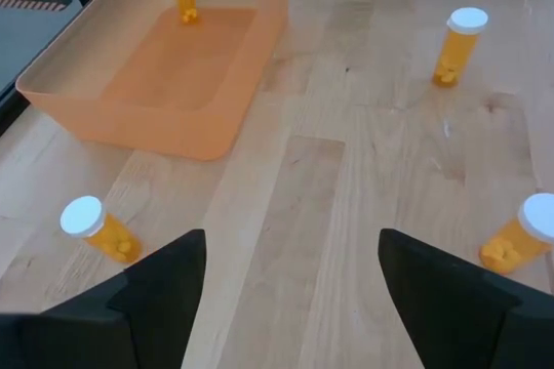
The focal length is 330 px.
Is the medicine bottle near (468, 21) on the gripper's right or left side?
Right.

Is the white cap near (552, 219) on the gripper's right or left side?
Right.

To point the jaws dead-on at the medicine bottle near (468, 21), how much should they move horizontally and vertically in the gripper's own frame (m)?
Right: 0.15 m, then up: 0.09 m.

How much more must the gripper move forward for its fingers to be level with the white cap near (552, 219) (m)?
About 0.05 m.

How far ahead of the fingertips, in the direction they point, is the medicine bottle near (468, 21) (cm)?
About 19 cm.

